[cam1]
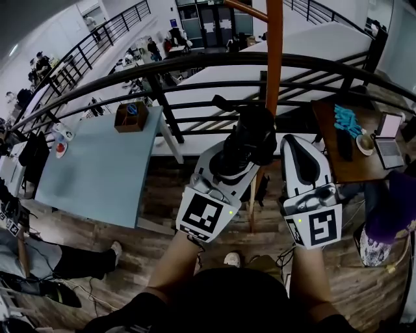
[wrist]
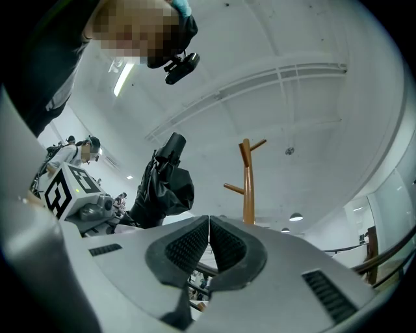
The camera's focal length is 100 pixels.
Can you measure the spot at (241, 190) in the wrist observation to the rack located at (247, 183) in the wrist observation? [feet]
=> 0.1 feet
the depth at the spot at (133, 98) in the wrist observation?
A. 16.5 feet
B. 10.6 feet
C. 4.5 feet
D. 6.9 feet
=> D
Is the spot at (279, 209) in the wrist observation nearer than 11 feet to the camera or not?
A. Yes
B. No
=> B
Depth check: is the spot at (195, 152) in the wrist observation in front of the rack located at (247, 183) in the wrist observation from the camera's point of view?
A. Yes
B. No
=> B
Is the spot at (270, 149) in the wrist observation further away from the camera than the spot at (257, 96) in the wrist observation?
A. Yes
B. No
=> A
